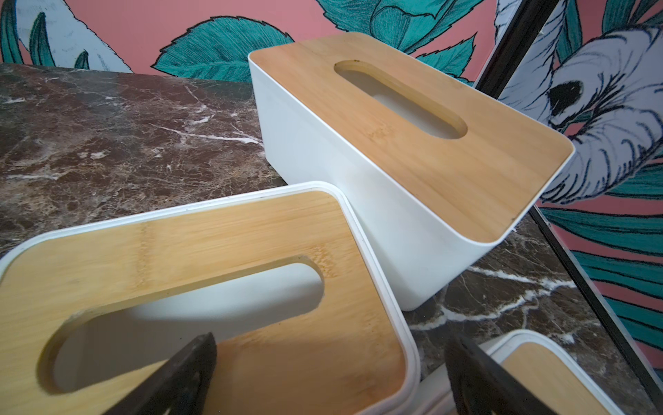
Q1. How far is pixel (103, 137) from me, looking through this camera? Roughly is fine.
A1. 25 cm

Q2. Need the closer of pixel (550, 373) and pixel (255, 24) to the camera.
A2. pixel (550, 373)

Q3. What's the camera's distance to the bamboo-lidded box at pixel (215, 269)? Roughly is fine.
A3. 12 cm

